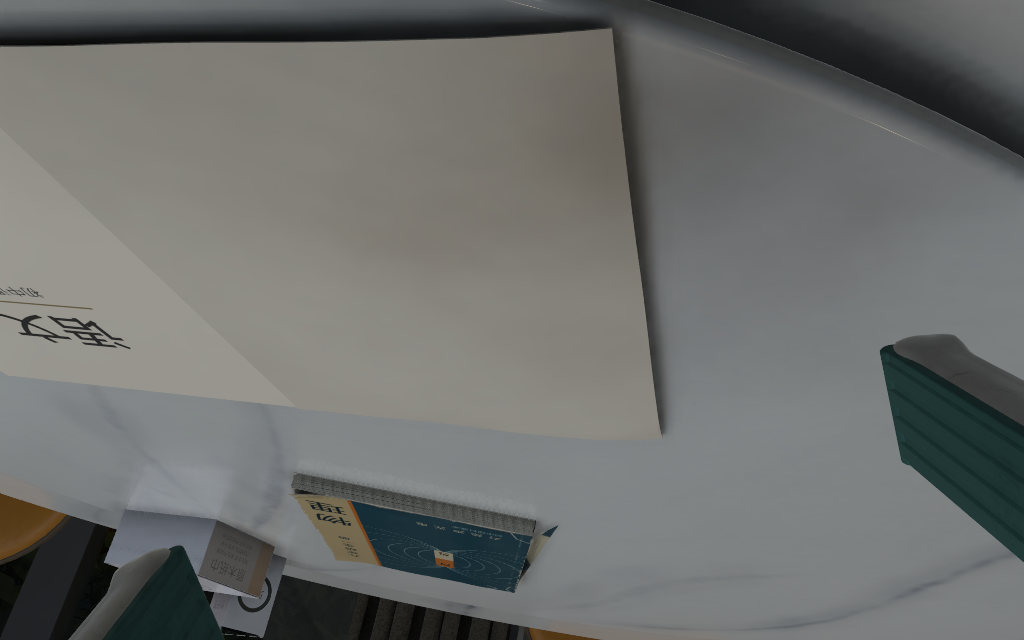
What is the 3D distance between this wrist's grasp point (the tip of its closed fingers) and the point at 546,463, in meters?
0.326

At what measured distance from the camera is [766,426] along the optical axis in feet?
1.257

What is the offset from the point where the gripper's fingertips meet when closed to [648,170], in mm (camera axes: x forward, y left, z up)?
(69, -33, 78)

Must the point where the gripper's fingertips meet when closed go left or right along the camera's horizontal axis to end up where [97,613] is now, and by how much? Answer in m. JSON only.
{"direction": "left", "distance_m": 0.078}

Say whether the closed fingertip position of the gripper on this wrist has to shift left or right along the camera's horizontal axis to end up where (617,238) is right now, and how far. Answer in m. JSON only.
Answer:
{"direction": "right", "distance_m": 0.027}

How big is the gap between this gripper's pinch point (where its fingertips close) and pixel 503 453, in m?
0.324

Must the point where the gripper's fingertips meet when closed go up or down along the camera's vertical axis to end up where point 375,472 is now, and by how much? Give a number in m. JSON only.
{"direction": "down", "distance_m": 0.067}

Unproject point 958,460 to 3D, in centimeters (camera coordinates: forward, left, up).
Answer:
(14.1, -7.4, -2.3)

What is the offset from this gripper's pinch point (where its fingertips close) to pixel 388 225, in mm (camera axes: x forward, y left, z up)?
(106, 45, 67)

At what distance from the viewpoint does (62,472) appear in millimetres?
785

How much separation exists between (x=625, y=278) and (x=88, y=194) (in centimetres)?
18.5

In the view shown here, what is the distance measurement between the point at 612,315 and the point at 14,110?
0.655 ft

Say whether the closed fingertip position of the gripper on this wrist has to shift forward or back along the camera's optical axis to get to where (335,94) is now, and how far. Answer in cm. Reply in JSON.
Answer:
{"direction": "forward", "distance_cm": 5.3}

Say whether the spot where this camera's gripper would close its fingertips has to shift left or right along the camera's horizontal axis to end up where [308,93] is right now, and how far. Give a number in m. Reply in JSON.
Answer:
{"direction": "left", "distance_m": 0.058}

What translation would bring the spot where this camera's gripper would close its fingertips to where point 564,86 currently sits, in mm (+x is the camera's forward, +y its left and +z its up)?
(35, -7, 92)

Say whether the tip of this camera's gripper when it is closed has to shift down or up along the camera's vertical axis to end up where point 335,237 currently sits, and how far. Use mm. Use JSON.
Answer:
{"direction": "up", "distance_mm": 64}

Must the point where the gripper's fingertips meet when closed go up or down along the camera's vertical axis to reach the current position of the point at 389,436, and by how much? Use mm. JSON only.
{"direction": "down", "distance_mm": 32}

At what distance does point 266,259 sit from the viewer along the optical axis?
12.28 inches

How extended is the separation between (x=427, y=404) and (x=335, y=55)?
234mm

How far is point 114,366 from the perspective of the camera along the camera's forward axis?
456 mm
